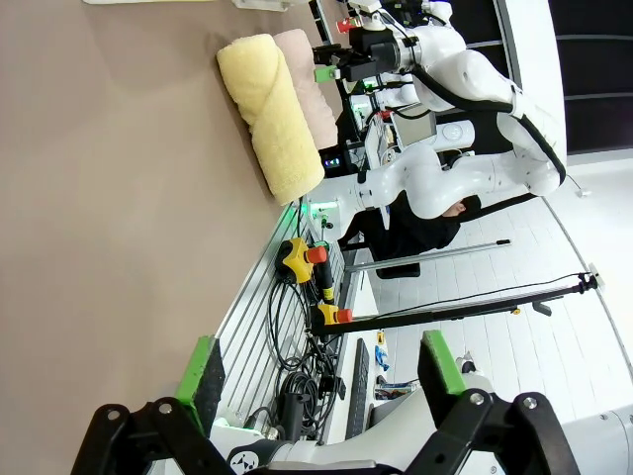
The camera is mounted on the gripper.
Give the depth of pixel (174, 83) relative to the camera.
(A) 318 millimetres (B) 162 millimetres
A

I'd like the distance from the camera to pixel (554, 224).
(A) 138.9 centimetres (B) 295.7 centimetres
B

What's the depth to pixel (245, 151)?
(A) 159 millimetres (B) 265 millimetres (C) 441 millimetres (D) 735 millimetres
C

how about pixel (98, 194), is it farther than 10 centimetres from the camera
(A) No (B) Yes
B

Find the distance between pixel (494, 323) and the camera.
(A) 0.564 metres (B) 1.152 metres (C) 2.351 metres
C

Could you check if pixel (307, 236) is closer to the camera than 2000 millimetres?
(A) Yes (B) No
A

